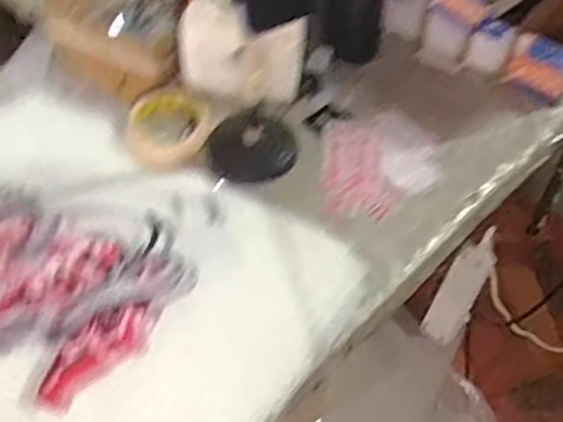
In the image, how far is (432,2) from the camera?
921mm

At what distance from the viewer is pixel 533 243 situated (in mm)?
1851

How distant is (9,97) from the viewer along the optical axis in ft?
3.12

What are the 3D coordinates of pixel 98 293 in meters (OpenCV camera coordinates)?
(-0.189, 0.085, 0.735)

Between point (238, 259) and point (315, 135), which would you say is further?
point (315, 135)

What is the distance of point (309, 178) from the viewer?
890mm

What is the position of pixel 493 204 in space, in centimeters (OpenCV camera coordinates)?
(25.1, -0.8, 86.1)

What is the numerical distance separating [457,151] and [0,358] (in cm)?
56.6

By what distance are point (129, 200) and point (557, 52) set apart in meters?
0.57

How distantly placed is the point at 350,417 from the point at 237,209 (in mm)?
497

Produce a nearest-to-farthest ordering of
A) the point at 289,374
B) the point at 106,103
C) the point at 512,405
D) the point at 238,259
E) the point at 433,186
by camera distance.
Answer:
the point at 289,374 → the point at 238,259 → the point at 433,186 → the point at 106,103 → the point at 512,405

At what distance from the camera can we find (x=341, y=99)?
3.132 feet

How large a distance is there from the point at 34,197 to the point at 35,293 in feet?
0.46

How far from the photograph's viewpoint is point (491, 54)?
0.98m

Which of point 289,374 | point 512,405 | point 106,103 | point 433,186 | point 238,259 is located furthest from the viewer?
point 512,405

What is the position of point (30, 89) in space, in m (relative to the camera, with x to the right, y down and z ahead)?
(-0.337, -0.163, 0.954)

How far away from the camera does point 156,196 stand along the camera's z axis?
0.84 metres

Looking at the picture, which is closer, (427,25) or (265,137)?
(265,137)

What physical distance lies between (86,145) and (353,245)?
0.36 metres

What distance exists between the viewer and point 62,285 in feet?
2.47

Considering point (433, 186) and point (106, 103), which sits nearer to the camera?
point (433, 186)

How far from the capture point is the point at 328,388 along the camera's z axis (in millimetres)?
1160

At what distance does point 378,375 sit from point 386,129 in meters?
0.45
